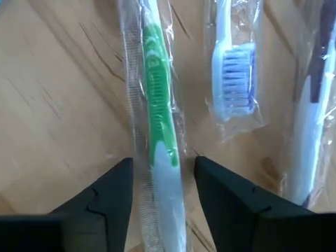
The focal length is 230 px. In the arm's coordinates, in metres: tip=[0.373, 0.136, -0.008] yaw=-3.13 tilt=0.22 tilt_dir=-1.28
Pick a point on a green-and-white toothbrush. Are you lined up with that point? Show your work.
Green-and-white toothbrush: at (157, 141)
Where the gripper would land: (168, 164)
Gap right in the image ≈ -0.005 m
Gap up in the image ≈ 0.015 m
Image right, in the arm's axes = (cos(yaw), sin(yaw)) = (cos(-3.13), sin(-3.13)) = (-1.000, -0.012)
Image up, in the arm's axes = (-sin(yaw), cos(yaw)) = (0.012, -1.000)
Move = gap right × image right + gap up × image up = -0.005 × (-1.000, -0.012) + 0.015 × (0.012, -1.000) = (0.005, -0.015) m
New position = tip + move = (0.373, 0.136) + (0.005, -0.015) = (0.378, 0.121) m
Length of the move = √(0.005² + (-0.015)²) = 0.016 m
Lined up (within 0.02 m)? 0.016 < 0.02, so yes
